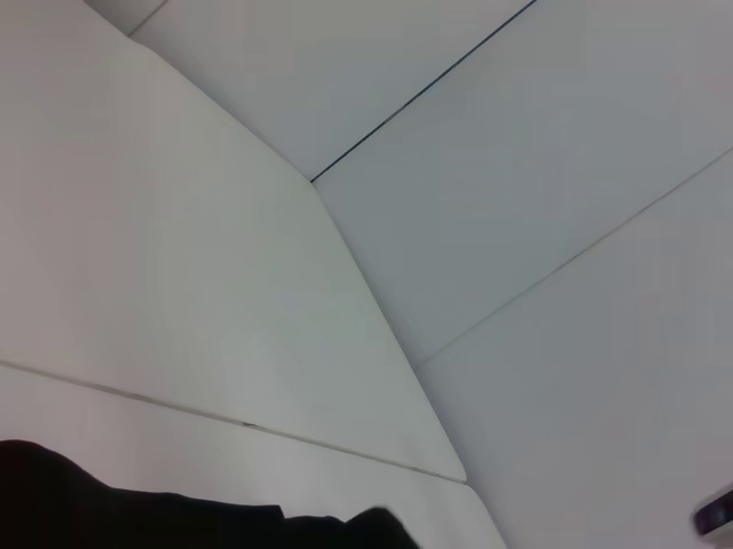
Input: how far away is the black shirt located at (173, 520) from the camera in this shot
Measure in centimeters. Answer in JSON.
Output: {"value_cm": 38.9}
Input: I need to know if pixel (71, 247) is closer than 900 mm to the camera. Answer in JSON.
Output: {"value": true}
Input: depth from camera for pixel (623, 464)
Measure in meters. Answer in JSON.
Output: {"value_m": 0.835}
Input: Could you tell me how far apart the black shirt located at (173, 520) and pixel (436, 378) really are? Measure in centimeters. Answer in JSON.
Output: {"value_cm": 63.2}
